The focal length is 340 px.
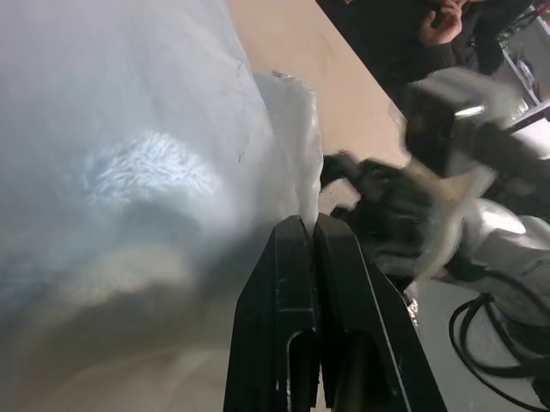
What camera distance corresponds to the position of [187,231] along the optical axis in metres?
0.093

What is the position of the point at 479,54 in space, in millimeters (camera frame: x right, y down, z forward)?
(553, -415, 907)

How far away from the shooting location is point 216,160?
10.5 cm

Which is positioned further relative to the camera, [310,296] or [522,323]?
[522,323]

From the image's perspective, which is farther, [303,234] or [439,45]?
[439,45]

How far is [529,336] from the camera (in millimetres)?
245

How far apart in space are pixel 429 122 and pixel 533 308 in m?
0.160

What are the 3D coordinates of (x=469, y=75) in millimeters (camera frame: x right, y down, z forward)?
(90, -61, 156)

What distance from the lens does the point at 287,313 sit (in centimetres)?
5.9

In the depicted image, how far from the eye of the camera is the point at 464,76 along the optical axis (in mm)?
155

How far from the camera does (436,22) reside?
0.861 meters

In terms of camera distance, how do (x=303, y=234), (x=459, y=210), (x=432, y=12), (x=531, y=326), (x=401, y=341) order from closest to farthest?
(x=401, y=341)
(x=303, y=234)
(x=459, y=210)
(x=531, y=326)
(x=432, y=12)

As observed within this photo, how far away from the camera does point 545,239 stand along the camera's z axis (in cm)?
22.0

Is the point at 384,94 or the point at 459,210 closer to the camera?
the point at 459,210

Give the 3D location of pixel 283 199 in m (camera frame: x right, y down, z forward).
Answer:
(0.002, -0.002, 0.099)

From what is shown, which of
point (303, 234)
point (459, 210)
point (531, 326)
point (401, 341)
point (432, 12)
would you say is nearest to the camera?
point (401, 341)

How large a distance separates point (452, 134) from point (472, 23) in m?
0.959

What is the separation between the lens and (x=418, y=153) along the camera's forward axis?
0.174 meters

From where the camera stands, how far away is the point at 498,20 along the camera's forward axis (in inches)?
34.32

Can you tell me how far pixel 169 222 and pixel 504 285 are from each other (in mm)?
225

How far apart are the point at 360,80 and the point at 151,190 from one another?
0.485 metres

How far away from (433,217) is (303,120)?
10.1 cm
